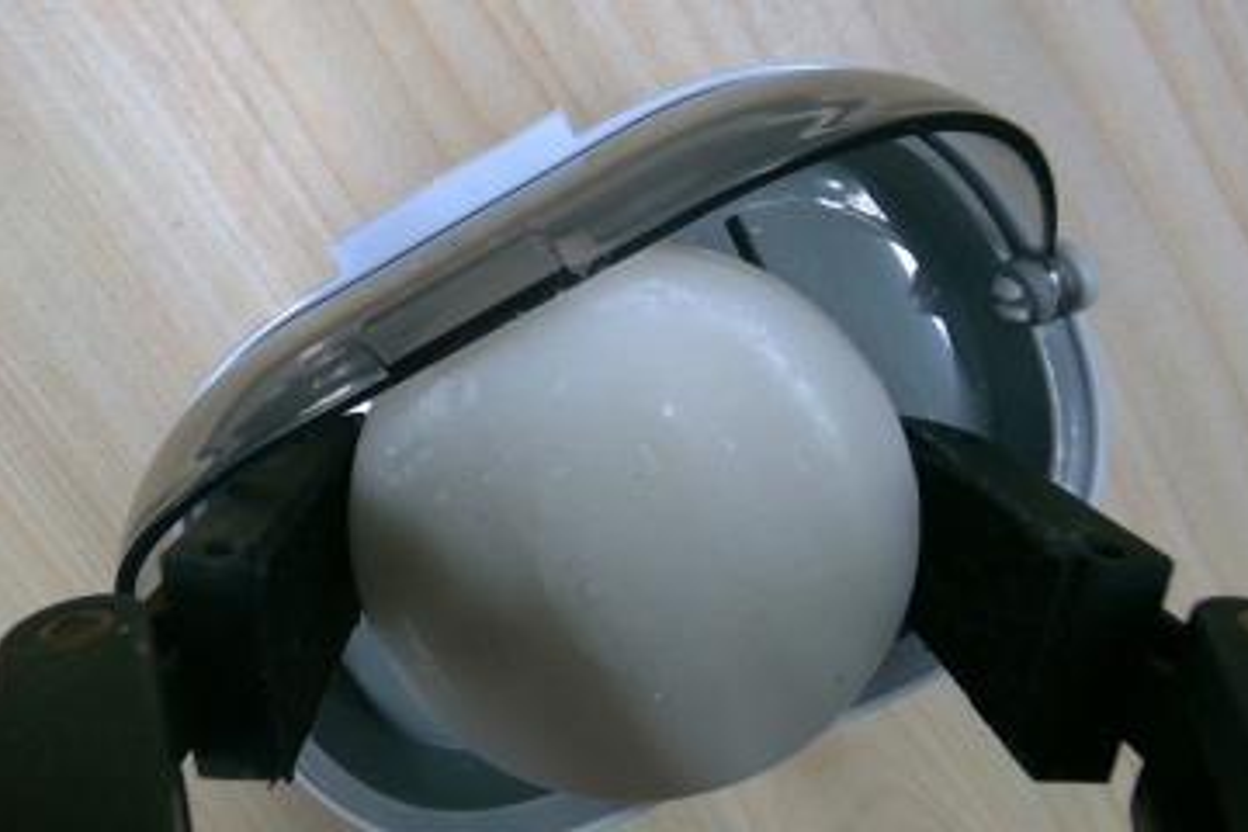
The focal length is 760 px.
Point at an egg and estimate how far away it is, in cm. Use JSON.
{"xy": [629, 521], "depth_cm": 7.5}
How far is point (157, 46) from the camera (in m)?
0.134
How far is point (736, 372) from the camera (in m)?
0.074
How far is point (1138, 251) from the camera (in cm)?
13.9
